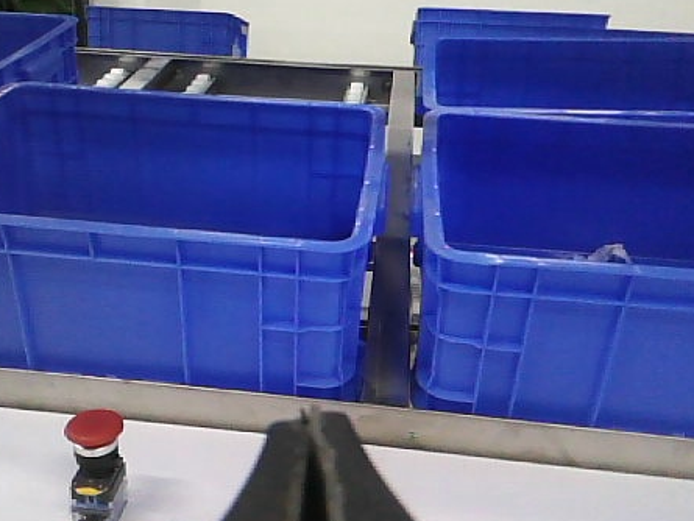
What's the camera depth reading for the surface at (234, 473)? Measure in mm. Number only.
587
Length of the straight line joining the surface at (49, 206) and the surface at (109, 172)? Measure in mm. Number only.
86
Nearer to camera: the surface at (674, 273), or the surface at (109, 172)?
surface at (674, 273)
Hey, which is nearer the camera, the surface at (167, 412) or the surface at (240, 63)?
surface at (167, 412)
